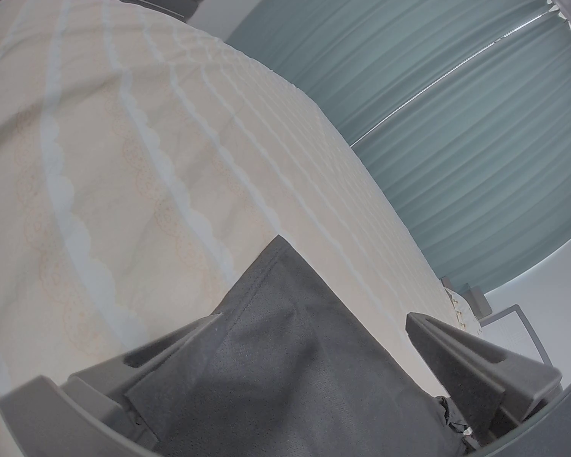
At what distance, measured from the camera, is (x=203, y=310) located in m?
0.112

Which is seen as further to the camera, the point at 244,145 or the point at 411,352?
the point at 411,352

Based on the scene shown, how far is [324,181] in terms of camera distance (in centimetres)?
37.5

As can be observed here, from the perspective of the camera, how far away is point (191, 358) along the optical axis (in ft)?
0.231

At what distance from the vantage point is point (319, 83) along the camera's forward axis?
4.153 ft

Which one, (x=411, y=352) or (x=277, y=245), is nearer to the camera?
(x=277, y=245)

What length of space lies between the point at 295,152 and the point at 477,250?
1.675m

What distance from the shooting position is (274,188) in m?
0.236

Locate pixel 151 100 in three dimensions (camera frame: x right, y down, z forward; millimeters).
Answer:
(-136, -122, 155)

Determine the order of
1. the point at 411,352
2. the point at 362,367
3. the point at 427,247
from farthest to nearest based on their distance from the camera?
the point at 427,247, the point at 411,352, the point at 362,367

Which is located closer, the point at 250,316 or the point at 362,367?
the point at 250,316

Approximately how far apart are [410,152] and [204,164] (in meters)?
1.425

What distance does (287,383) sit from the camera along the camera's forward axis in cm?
11.2

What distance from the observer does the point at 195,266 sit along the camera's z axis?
12.3cm

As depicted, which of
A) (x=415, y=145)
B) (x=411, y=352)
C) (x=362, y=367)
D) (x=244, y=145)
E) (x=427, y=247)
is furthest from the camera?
(x=427, y=247)

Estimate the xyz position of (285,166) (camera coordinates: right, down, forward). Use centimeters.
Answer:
(-0.1, -9.2, 28.8)

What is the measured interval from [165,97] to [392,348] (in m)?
0.418

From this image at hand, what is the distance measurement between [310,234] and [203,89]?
0.813ft

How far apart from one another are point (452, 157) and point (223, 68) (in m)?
1.446

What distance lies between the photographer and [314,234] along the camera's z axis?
0.244 m

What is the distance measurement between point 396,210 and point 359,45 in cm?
128.0

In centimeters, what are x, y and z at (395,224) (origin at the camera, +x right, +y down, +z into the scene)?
(47.6, -1.6, 77.4)

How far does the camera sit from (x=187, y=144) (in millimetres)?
168
